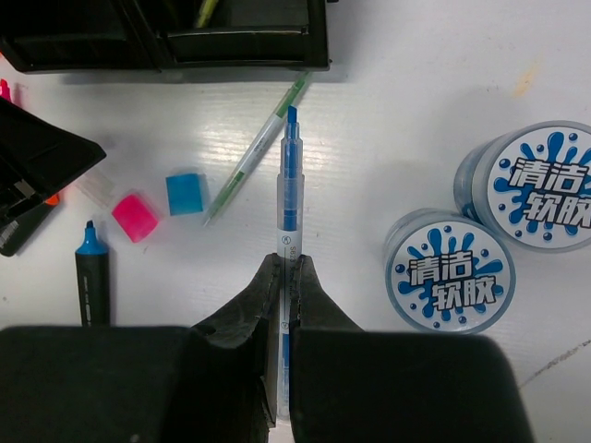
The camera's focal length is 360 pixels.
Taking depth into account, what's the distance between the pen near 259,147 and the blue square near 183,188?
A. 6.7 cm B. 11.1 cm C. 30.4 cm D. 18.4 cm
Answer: A
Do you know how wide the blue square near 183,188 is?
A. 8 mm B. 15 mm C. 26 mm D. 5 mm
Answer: C
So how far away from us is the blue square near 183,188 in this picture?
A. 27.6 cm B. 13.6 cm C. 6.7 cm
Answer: A
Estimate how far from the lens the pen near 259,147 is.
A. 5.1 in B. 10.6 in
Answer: B
